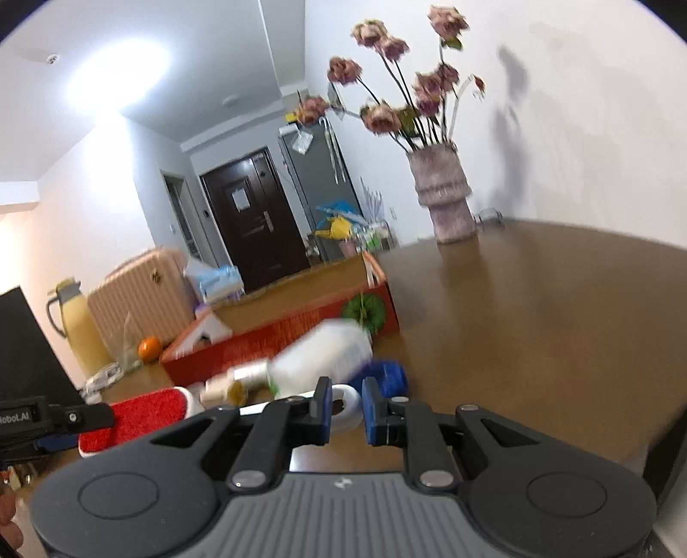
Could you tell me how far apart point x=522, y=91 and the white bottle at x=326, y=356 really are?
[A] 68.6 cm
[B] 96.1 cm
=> [A]
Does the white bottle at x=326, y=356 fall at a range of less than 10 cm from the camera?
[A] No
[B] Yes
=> [A]
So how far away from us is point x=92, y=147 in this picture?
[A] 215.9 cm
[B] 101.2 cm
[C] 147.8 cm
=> [A]
